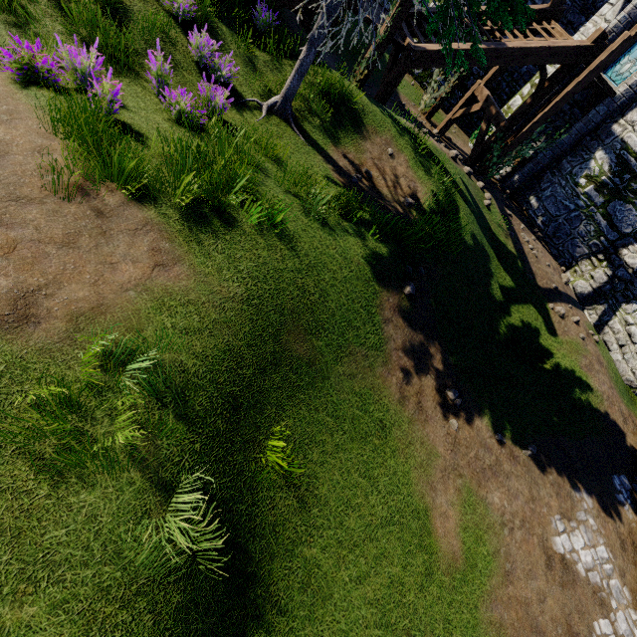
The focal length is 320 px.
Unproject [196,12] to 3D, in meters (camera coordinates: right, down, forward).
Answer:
(-2.65, -6.66, 6.93)

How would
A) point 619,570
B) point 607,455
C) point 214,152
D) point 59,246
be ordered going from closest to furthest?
point 59,246
point 214,152
point 619,570
point 607,455

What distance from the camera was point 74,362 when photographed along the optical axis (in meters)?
3.04

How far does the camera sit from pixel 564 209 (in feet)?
43.1

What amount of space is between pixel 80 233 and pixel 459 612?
24.0 feet

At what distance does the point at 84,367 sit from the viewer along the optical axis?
3.06 metres

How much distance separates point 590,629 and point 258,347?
7594 mm

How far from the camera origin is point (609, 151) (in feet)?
39.0

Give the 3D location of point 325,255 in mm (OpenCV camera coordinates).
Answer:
(133, -1129, 5691)

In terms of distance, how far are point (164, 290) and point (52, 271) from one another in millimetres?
1064

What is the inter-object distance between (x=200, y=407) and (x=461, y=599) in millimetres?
5007

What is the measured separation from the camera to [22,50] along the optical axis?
4.41 metres

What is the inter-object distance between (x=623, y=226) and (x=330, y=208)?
13171 mm

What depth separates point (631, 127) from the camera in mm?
11445

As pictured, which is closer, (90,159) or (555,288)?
(90,159)

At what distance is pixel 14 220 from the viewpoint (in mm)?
3352

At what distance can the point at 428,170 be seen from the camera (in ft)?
30.9

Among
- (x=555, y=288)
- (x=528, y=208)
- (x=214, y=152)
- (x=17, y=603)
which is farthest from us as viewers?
(x=528, y=208)

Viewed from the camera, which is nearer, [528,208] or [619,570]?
[619,570]

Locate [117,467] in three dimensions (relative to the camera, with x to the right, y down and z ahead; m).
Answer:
(-1.78, 1.32, 2.83)

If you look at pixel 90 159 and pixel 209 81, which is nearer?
pixel 90 159

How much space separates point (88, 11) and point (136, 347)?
6.80 meters

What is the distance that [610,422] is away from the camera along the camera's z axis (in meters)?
9.14
